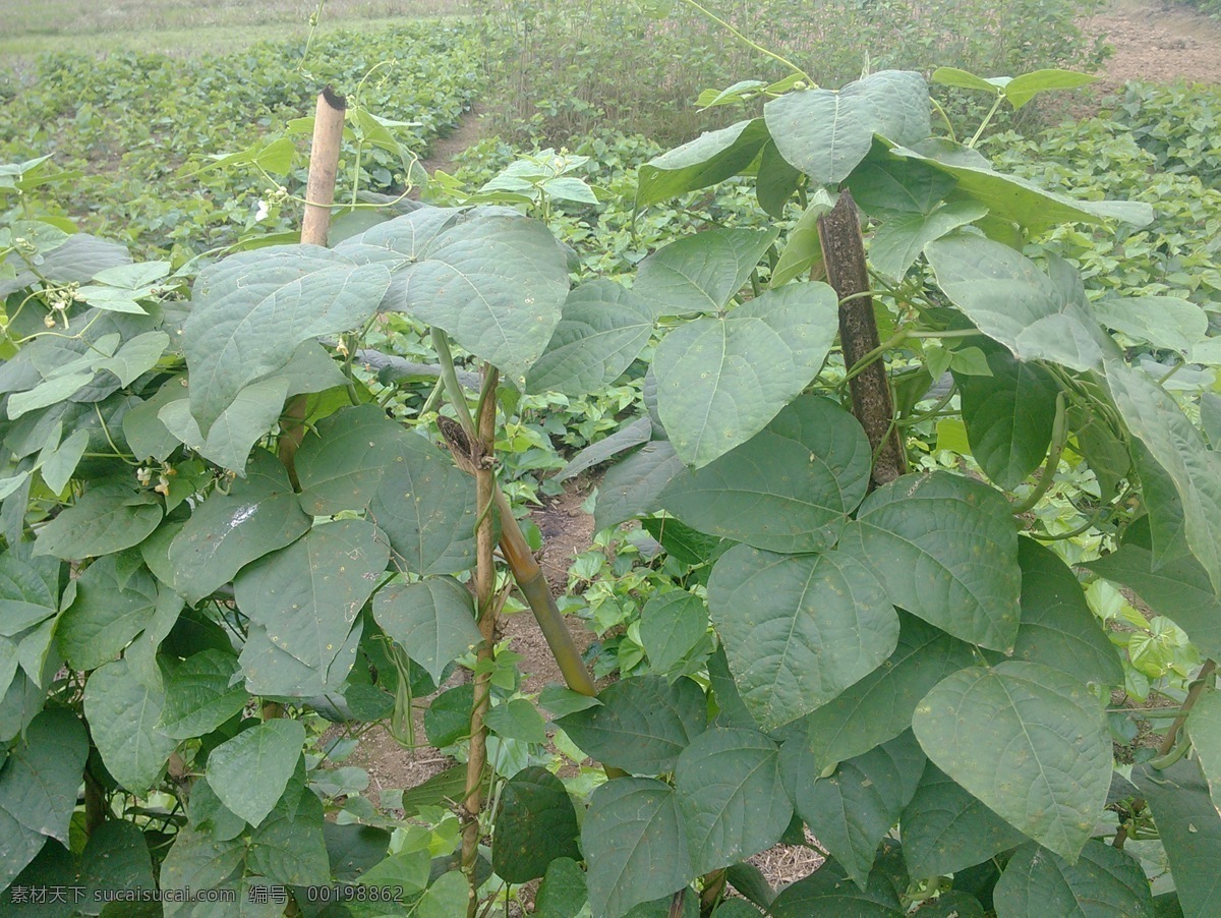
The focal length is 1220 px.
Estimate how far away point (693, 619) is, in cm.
84.6
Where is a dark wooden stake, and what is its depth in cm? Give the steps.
Location: (860, 336)
Opposite edges: (840, 191), (889, 479)
Apparent size = sqrt((889 - 840)^2 + (479 - 191)^2) = 292 px
Real size ≈ 19.0 cm
Distance from the camera = focal length * real size / apparent size = 1220 * 19.0 / 292 = 79.4 cm
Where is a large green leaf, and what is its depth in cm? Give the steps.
Location: (1018, 191)
Opposite edges: (892, 151), (1149, 221)
Apparent size = sqrt((1149 - 892)^2 + (221 - 151)^2) = 266 px
Real size ≈ 15.5 cm
Distance from the camera = focal length * real size / apparent size = 1220 * 15.5 / 266 = 71.1 cm
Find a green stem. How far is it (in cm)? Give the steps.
Location: (1051, 459)
Opposite edges: (1031, 509), (1063, 393)
Apparent size = sqrt((1063 - 1031)^2 + (509 - 393)^2) = 120 px
Real size ≈ 7.3 cm
Distance from the camera = focal length * real size / apparent size = 1220 * 7.3 / 120 = 74.2 cm
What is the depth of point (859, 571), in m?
0.708
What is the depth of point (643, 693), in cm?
89.4
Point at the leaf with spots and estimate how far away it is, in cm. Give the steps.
Location: (1022, 748)
Opposite edges: (939, 683), (1100, 812)
Apparent size = sqrt((1100 - 939)^2 + (812 - 683)^2) = 206 px
Real size ≈ 11.1 cm
Distance from the camera = focal length * real size / apparent size = 1220 * 11.1 / 206 = 65.7 cm
